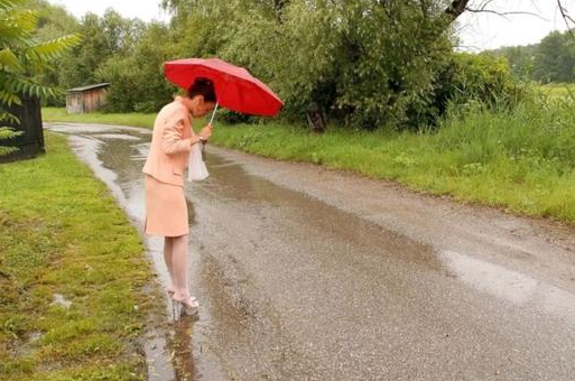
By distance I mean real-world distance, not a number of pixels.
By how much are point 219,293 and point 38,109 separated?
13.4 metres

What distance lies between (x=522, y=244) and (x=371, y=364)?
132 inches

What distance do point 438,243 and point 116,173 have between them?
845 cm

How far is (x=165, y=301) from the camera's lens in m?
4.85

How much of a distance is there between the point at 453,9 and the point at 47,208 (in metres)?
10.5

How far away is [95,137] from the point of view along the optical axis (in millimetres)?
21762

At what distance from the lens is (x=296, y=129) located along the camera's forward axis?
52.3 ft

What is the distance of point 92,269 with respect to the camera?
5.63m

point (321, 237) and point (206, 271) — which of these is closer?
point (206, 271)

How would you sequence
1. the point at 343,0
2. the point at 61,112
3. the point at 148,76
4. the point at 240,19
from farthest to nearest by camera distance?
the point at 61,112, the point at 148,76, the point at 240,19, the point at 343,0

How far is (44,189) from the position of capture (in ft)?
32.6

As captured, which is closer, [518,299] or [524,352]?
[524,352]

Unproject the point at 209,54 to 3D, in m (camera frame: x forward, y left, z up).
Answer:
(23.01, 3.47, 6.03)

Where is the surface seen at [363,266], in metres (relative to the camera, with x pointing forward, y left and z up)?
(5.67, -0.83, -0.82)

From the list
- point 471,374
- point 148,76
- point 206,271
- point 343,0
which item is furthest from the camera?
point 148,76

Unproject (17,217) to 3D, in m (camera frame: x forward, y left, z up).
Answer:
(7.79, 4.00, -0.40)

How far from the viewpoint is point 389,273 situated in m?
5.42

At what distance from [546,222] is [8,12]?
654 centimetres

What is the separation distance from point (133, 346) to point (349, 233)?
3.52m

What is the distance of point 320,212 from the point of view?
7.96 meters

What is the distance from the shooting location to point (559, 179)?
7916mm

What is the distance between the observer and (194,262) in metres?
5.94

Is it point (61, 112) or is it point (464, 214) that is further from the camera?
point (61, 112)
